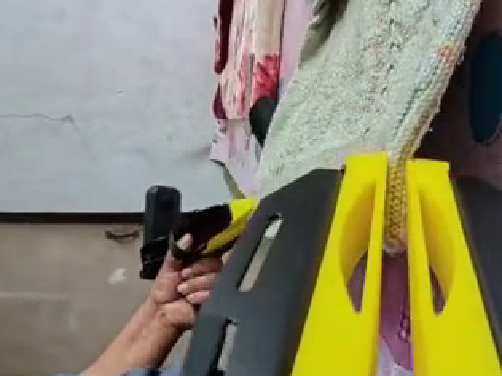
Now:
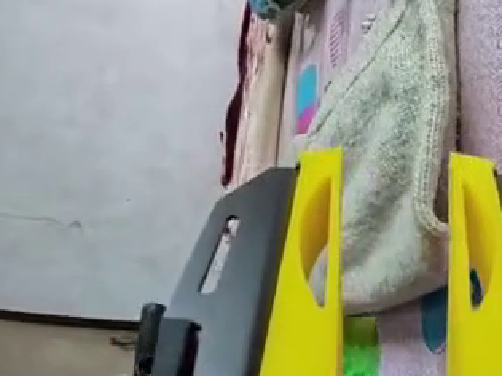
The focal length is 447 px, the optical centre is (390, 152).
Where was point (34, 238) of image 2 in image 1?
[26, 136]
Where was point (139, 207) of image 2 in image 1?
[131, 98]
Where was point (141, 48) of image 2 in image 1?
out of view
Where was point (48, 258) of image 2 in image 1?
[41, 155]
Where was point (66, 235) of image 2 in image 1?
[58, 130]
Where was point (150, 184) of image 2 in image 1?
[142, 73]
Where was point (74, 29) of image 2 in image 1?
out of view
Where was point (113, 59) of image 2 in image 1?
out of view
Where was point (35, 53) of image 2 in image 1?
out of view
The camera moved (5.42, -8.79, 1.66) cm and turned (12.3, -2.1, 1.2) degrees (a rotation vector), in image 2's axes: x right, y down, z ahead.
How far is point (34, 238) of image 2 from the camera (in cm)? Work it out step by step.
Match in image 1: (26, 136)
Lens distortion: too large to triangulate
Depth by eye: about 186.2 cm
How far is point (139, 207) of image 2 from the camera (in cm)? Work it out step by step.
Match in image 1: (131, 98)
Lens distortion: too large to triangulate
Depth by eye: about 212.4 cm
